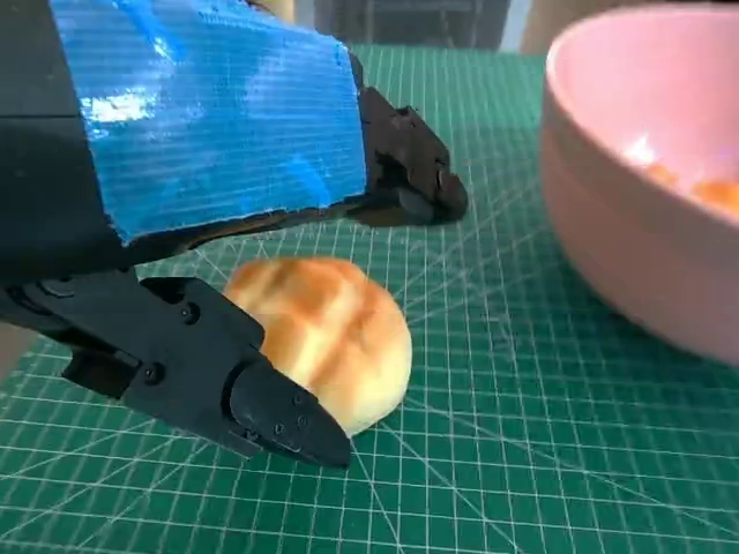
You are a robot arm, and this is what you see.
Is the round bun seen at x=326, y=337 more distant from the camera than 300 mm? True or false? false
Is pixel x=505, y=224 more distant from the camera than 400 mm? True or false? false
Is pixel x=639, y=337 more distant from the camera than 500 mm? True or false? false
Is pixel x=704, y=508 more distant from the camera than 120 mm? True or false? true
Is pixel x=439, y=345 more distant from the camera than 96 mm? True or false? true
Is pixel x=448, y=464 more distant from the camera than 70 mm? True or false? true
